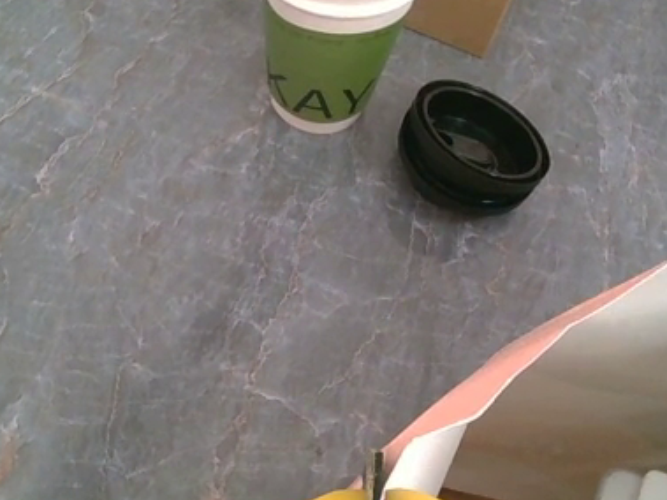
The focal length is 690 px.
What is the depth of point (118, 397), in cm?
34.0
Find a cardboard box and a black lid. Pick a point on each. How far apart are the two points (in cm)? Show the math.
Cardboard box: at (458, 9), depth ≈ 46.0 cm
Black lid: at (442, 147), depth ≈ 38.6 cm
Difference in the image plane ≈ 10.7 cm
Depth difference = 46.0 - 38.6 = 7.4 cm
Total distance = √(difference in the image plane² + depth difference²) = √(10.7² + 7.4²) = 13.0 cm
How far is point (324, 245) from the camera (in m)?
0.399
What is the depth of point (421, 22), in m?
0.478
